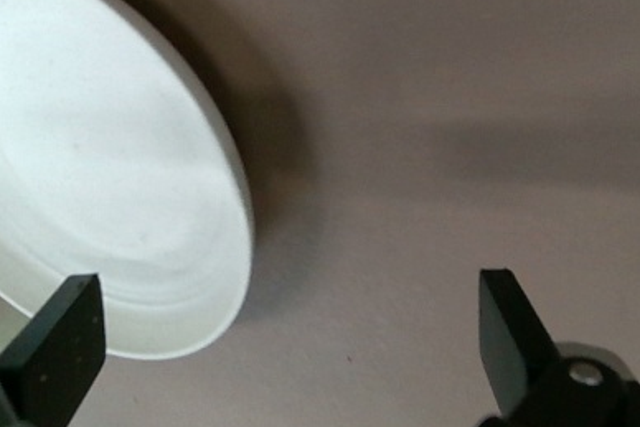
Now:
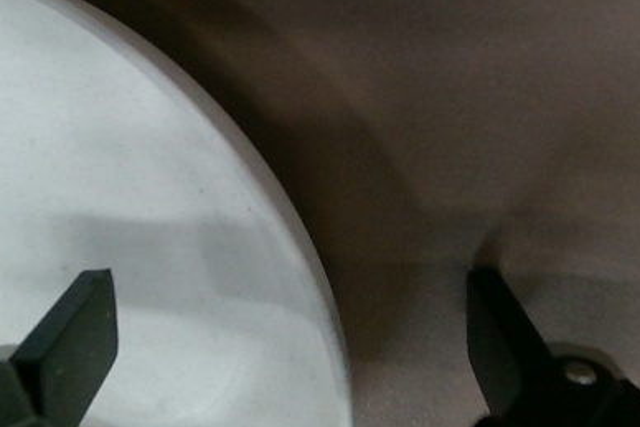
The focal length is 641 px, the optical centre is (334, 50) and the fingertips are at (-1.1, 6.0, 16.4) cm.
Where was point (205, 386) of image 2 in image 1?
[172, 224]
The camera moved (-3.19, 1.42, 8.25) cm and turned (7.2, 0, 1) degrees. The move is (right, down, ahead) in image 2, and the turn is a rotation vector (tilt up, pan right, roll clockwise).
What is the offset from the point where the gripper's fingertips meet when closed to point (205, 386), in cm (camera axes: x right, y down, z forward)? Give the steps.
In image 1: (172, 224)
Lens distortion: small
With the camera's turn undone = (172, 224) rotated by (-7.2, 0, -1) degrees = (169, 317)
Parallax in y = 317 - 386 = -69 px
Pixels from centre = 317 - 50 = 267 px
Depth = (focal length × move down - pixels from centre × move ahead) / parallax = (641 × 1.42 - 267 × 8.25) / (-69) = (910.22 - 2202.75) / (-69) = -1292.53 / (-69) = 18.7 cm
Right of the camera = (x - centre x) × depth / focal length = (205 - 334) × 18.7 / 641 = -3.8 cm
Down from the camera = (y - centre y) × depth / focal length = (386 - 50) × 18.7 / 641 = 9.8 cm
Offset = (right, down, depth) - fingertips = (-3.8, 9.8, 18.7) - (-1.1, 6.0, 16.4) = (-2.7, 3.8, 2.3) cm
Would the fingertips close on that exact spot? no
